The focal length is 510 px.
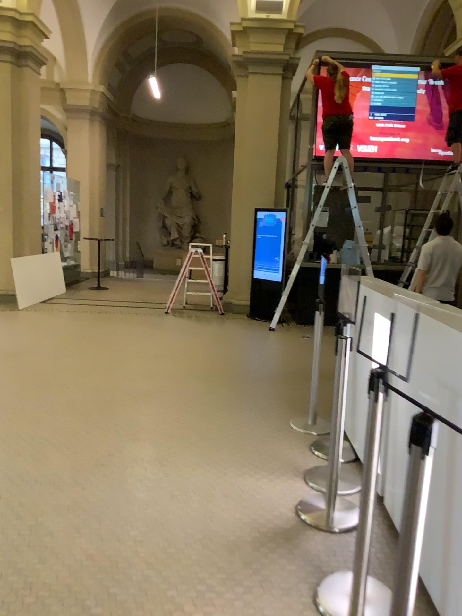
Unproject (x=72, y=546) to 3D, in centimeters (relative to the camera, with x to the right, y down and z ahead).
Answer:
(-74, 110, 235)

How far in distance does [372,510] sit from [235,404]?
1817mm

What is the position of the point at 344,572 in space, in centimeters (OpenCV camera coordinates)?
(47, 112, 214)

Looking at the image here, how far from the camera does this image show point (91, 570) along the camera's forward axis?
220cm

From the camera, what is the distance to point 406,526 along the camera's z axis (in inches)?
59.3

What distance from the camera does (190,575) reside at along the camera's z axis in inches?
86.6

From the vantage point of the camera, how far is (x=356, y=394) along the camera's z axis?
3.49m

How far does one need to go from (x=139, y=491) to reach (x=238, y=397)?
175 centimetres

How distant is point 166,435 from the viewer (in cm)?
360

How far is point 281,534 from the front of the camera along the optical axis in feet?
8.28

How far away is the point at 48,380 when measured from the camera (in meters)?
4.66

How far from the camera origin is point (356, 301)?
3.16m

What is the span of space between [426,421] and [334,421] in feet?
7.07

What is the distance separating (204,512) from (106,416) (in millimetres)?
1493

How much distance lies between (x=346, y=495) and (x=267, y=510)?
0.51 m

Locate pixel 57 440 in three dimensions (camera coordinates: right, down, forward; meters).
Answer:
(-1.18, 0.91, 3.45)

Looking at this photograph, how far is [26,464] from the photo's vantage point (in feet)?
10.2

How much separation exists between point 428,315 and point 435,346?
186mm
